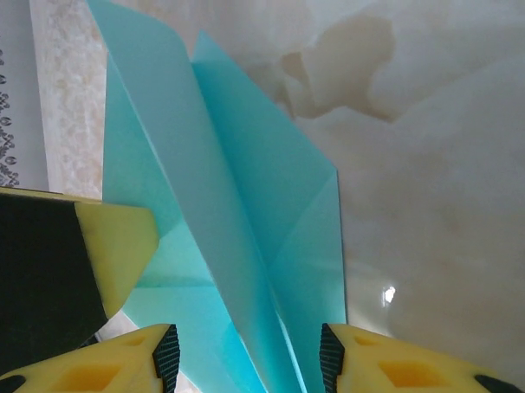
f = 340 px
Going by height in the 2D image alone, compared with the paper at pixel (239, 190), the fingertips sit lower.
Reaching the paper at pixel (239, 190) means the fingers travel 0.4 cm left, 1.9 cm up and 6.2 cm forward.
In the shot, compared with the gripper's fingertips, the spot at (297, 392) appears lower.
